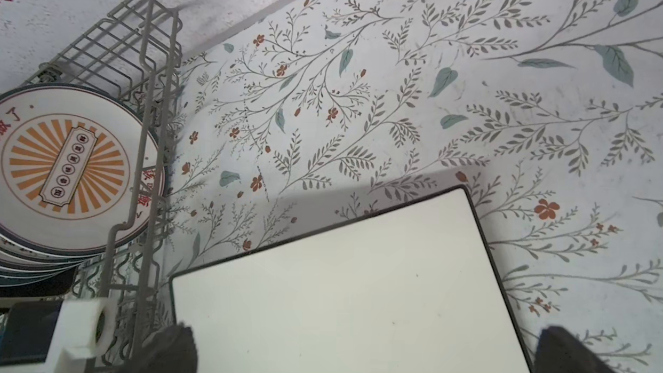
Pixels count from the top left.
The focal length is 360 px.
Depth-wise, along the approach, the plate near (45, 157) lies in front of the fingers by 26 cm.
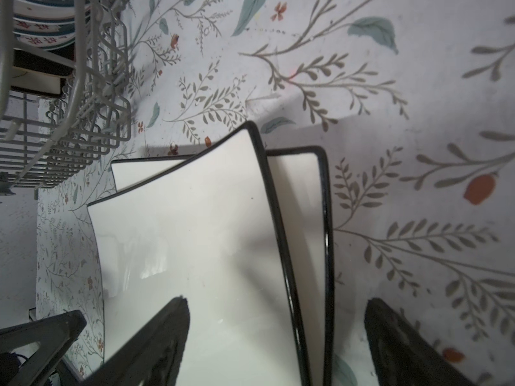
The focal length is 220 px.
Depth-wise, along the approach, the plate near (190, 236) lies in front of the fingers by 5 cm.
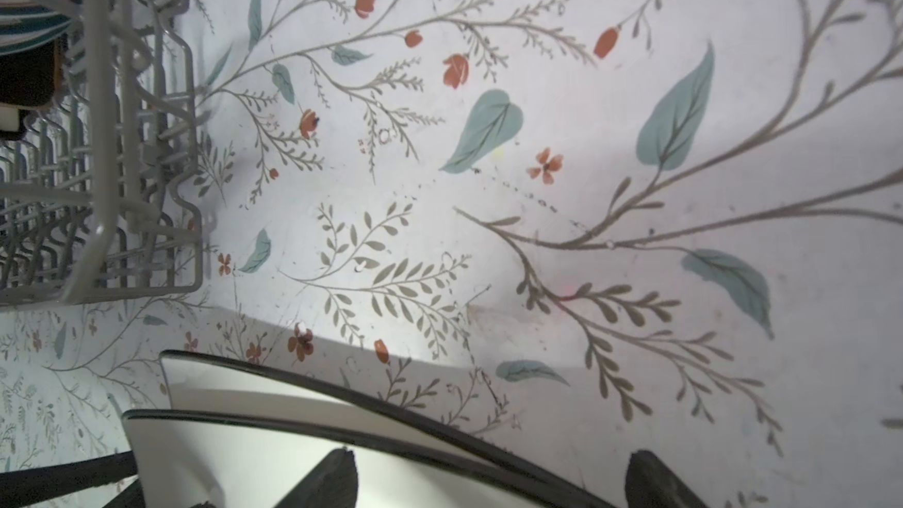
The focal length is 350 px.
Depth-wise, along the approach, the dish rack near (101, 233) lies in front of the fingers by 5 cm.
